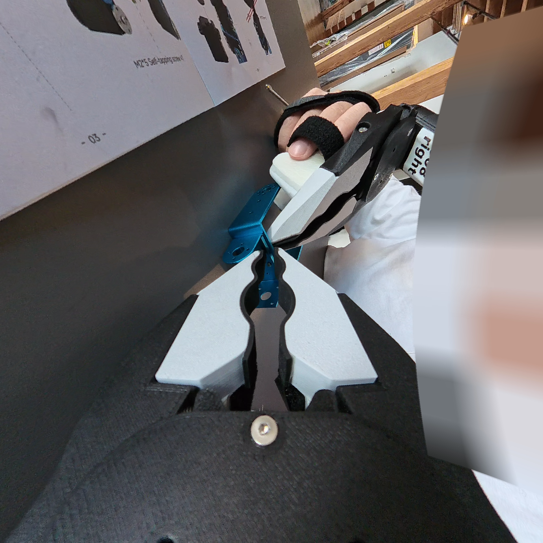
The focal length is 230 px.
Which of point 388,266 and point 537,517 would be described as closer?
point 537,517

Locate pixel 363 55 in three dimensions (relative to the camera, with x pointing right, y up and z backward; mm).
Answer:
(1728, 4059, -4277)

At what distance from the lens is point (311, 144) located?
17.0 cm

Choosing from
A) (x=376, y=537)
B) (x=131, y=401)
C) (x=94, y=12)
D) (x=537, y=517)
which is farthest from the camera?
(x=537, y=517)

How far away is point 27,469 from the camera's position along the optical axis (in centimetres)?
6.3

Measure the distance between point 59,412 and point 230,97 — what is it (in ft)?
0.678

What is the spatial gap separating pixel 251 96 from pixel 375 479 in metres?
0.256

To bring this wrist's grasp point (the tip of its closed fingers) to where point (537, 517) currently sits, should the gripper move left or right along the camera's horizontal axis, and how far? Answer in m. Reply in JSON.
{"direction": "right", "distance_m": 0.214}

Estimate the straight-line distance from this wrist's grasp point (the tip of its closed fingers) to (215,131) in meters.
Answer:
0.088

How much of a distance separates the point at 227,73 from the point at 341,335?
20.1 cm

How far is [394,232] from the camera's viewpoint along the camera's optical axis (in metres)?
0.345

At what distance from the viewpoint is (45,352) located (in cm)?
6.9

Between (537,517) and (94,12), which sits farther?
(537,517)

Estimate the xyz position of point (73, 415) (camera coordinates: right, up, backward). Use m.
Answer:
(-0.063, -0.046, -0.073)

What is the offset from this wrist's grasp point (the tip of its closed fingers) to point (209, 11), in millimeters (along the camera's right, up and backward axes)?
(-43, 166, -5)

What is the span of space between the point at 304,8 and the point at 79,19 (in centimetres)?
600.4

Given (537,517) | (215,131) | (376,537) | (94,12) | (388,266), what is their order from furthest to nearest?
(388,266)
(537,517)
(215,131)
(94,12)
(376,537)

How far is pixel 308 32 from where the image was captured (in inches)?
160.67

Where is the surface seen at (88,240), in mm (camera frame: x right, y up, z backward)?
(-66, 11, -82)

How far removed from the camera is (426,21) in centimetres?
465.2

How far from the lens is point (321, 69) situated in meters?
3.500

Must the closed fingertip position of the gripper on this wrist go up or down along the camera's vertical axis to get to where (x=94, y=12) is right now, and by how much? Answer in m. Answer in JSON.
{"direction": "up", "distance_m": 0.079}

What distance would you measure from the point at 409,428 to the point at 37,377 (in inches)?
4.02

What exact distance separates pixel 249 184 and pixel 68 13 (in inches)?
4.74

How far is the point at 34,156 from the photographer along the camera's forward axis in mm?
69

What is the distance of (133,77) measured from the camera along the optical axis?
0.093 m

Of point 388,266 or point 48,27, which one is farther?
point 388,266
